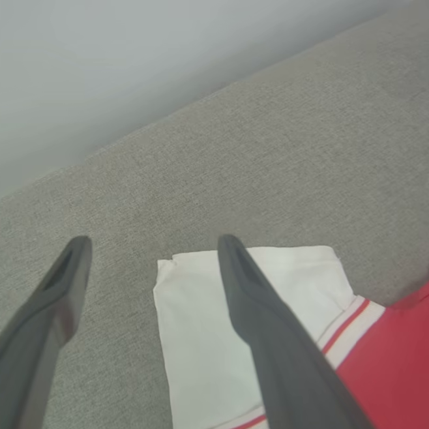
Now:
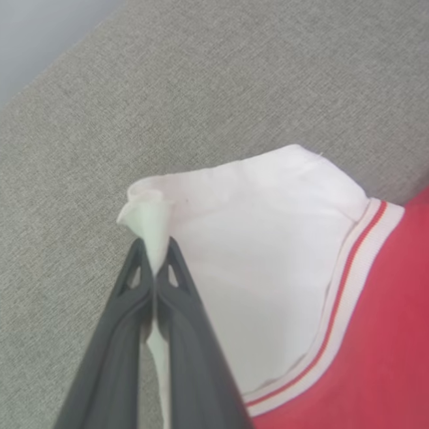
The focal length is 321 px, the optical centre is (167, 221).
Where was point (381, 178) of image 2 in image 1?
[374, 282]
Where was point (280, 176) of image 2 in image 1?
[297, 264]
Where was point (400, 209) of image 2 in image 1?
[381, 308]
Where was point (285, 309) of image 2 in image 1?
hidden
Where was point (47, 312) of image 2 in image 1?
[90, 334]
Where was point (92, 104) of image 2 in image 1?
[158, 177]
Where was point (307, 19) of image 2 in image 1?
[332, 151]
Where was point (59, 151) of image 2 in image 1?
[125, 207]
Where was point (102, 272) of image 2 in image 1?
[143, 310]
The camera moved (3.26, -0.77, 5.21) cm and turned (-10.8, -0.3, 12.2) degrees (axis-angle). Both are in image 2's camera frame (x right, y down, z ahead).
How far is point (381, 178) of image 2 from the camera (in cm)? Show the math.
In image 1: (374, 282)
Lens distortion: small
Corrected for the turn = (374, 282) rotated by (10.8, 0.3, -12.2) degrees = (377, 176)
Shift in x = 377 - 381 = -4 px, too small to triangulate
Depth ~ 18.3 cm
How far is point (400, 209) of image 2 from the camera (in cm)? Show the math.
In image 1: (381, 308)
Lens distortion: too large to triangulate
Depth ~ 17.5 cm
